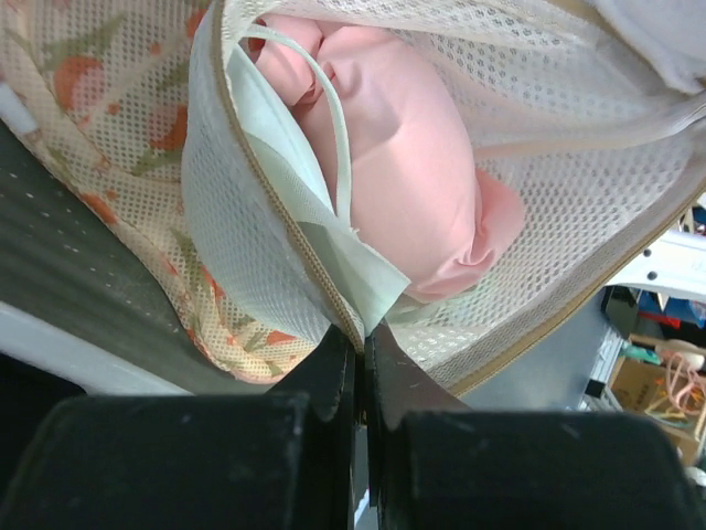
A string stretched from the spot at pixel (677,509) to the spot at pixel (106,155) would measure 10 inches.
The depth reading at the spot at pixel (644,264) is 13 inches.
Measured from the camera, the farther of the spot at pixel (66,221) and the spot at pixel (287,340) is the spot at pixel (287,340).
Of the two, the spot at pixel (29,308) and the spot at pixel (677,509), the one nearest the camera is the spot at pixel (677,509).
